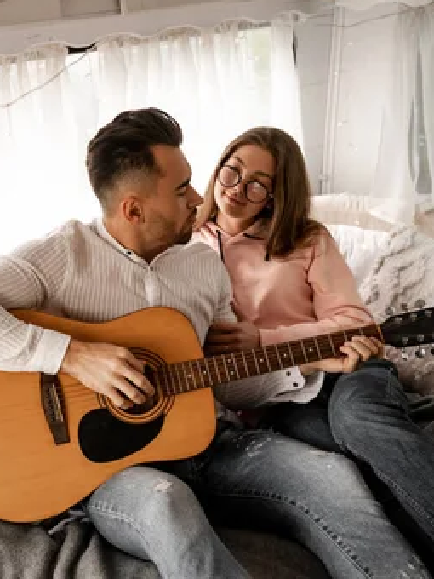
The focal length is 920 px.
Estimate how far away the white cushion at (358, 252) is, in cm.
240.8
